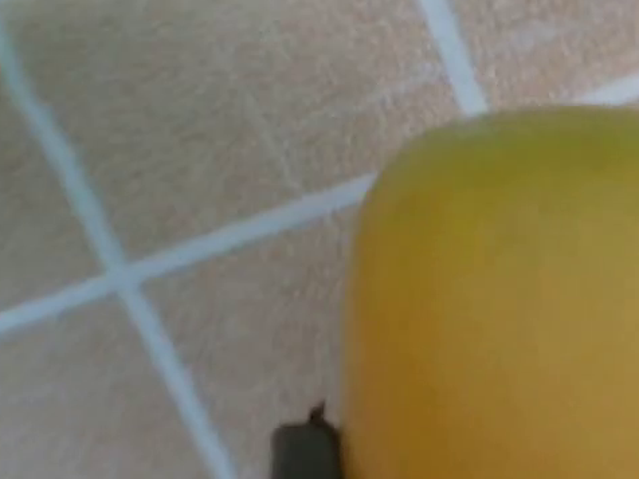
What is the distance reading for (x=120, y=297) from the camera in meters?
0.156

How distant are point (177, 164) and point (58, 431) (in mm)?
43

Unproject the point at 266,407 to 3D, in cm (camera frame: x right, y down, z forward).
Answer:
(-0.7, 2.2, 16.0)

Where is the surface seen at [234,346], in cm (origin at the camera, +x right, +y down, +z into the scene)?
(-1.1, 1.4, 15.8)

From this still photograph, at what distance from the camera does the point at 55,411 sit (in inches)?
6.43

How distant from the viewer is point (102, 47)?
0.142 metres

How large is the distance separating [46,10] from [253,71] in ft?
0.084

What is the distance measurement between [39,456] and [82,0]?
0.213 ft

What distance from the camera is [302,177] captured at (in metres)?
0.147

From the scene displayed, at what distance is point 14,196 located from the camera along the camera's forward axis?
5.96 inches

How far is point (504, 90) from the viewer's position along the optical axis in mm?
142

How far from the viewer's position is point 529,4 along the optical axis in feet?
0.451

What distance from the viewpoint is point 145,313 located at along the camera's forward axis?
0.514 ft

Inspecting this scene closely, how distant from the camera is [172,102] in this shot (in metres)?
0.145

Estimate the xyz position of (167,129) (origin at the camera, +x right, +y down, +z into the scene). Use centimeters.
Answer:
(-1.8, -1.3, 14.6)

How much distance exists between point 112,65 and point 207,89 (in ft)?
0.039
